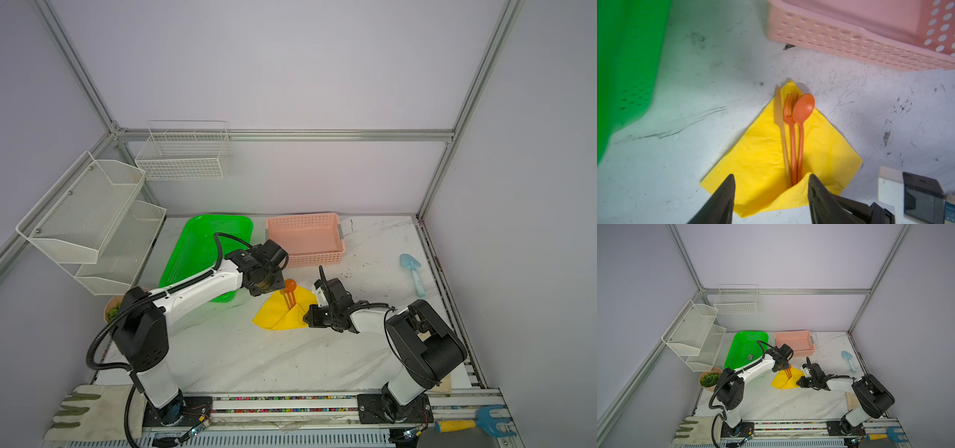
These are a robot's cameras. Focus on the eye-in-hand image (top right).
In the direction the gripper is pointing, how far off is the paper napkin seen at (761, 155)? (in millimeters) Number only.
84

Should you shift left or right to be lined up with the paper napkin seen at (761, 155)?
left

